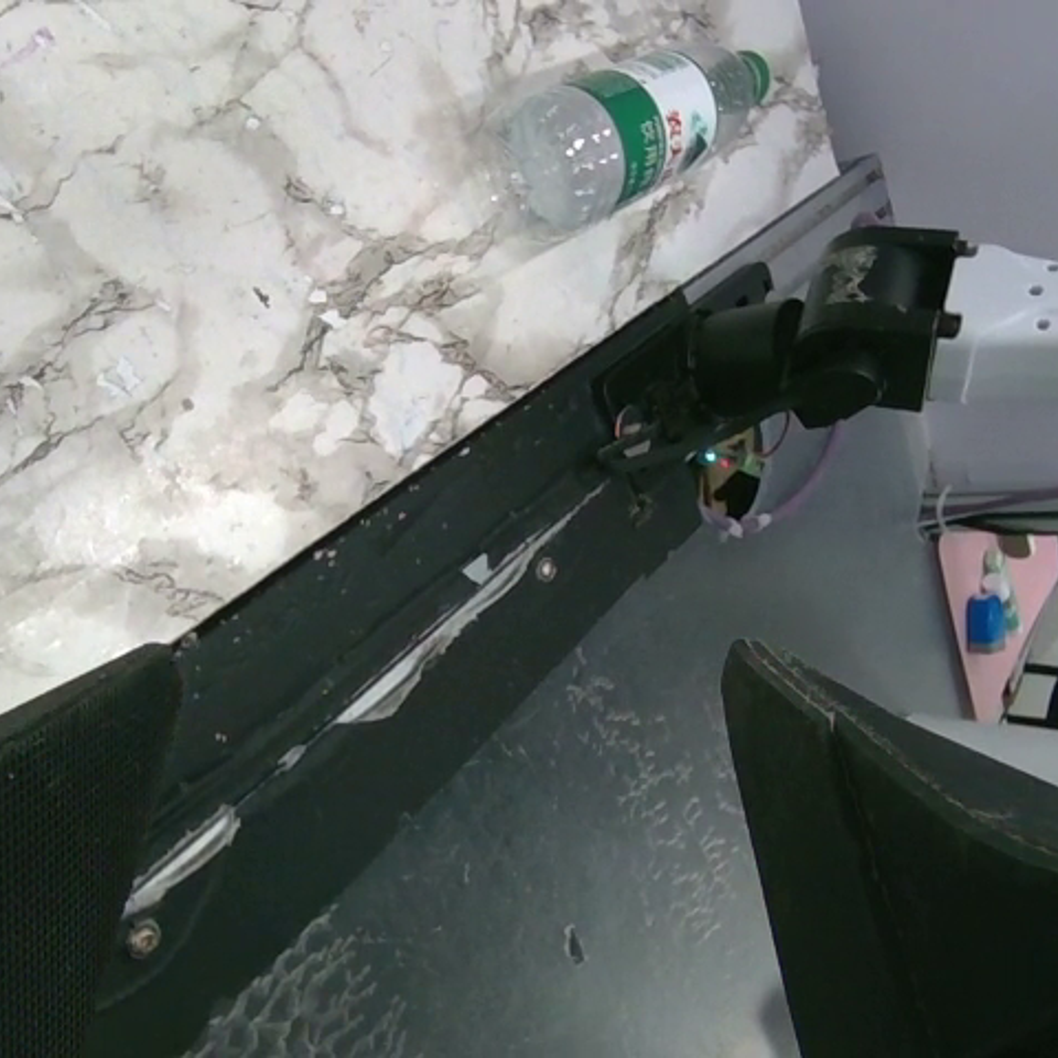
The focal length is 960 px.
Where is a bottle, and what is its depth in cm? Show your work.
Pixel: (594, 142)
Edges: (603, 71), (655, 185)
Span in pixels = sqrt((655 - 603)**2 + (185 - 71)**2) = 125 px
Physical span ~ 5.5 cm
Depth = focal length * physical span / span in pixels = 960 * 5.5 / 125 = 42.2 cm
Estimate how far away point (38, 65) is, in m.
0.304
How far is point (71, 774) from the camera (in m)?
0.110
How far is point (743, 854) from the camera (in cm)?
61.5
